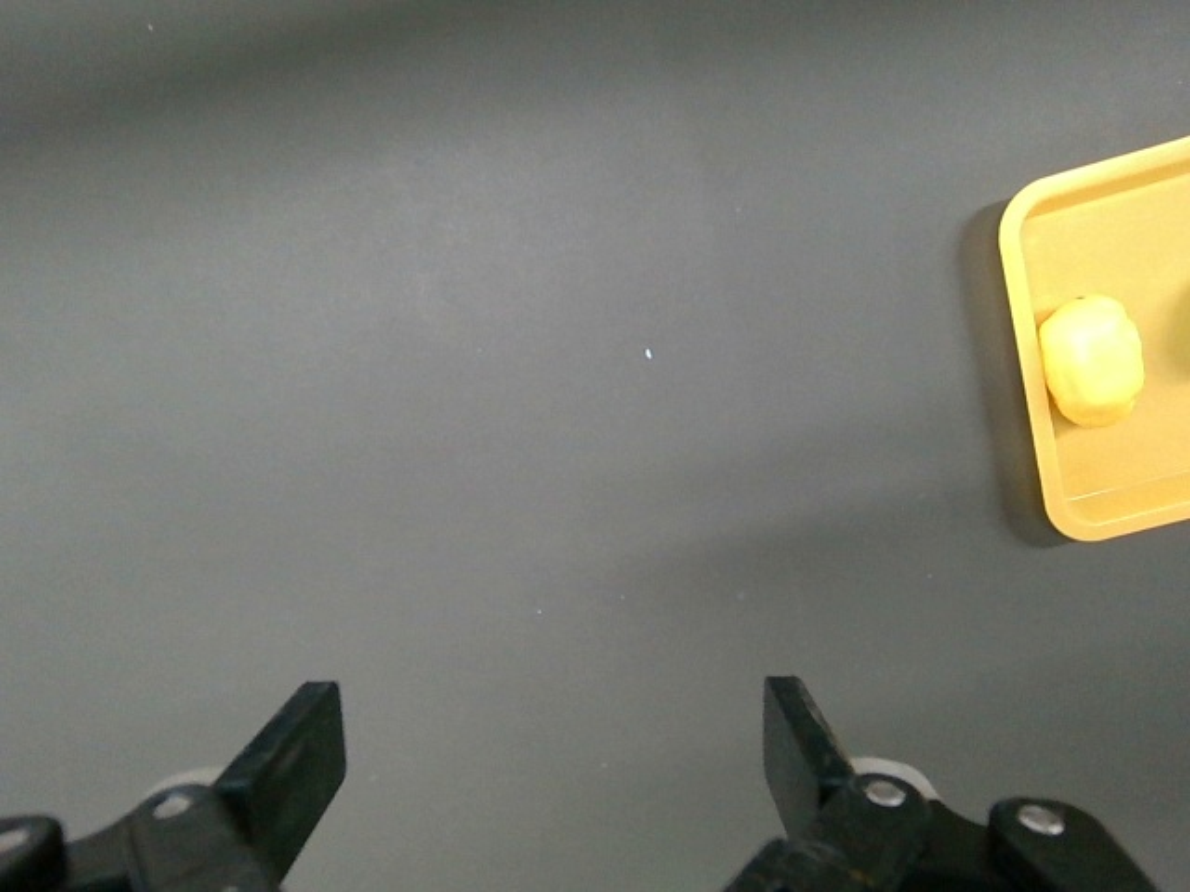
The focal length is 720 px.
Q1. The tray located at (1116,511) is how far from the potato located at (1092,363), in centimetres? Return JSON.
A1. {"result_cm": 12.8}

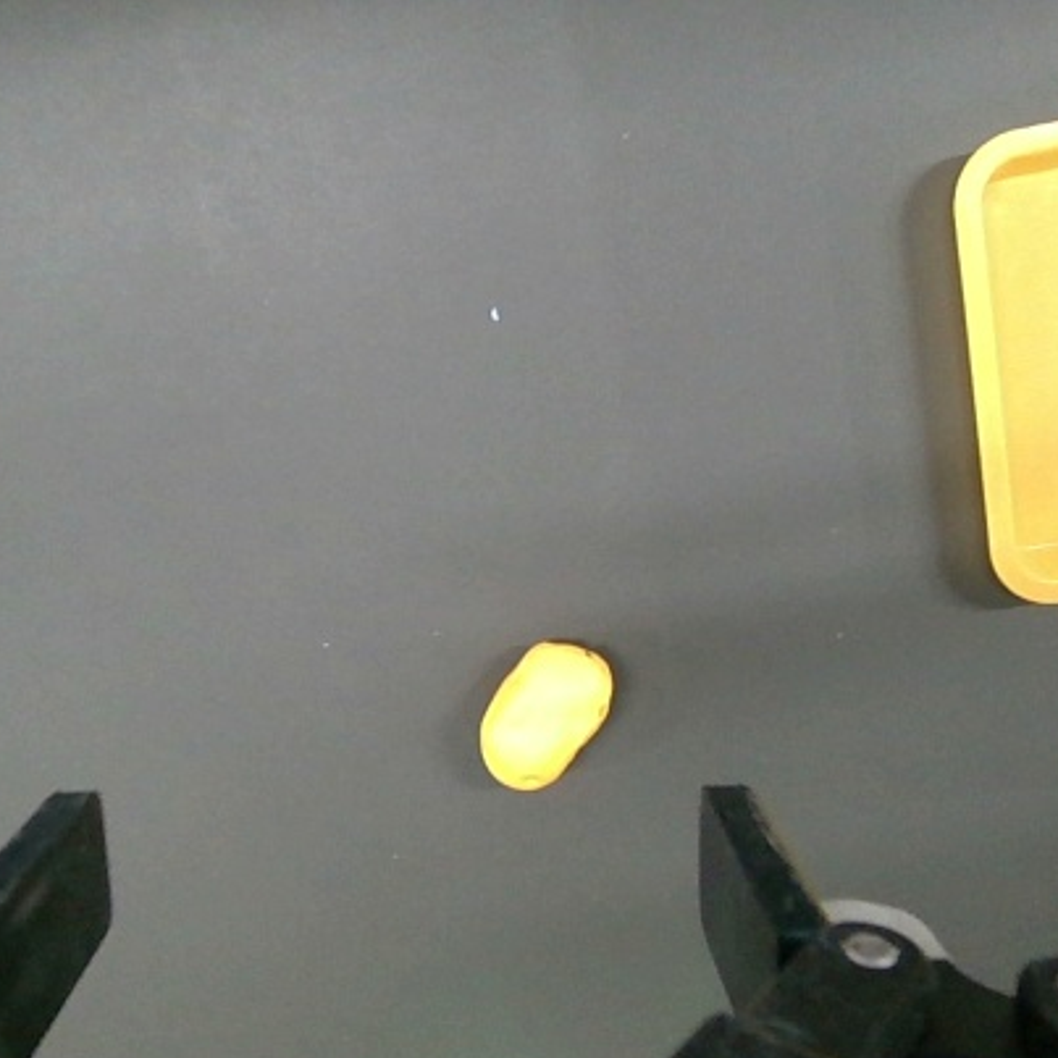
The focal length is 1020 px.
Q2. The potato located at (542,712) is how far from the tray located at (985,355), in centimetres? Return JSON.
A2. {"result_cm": 31.3}

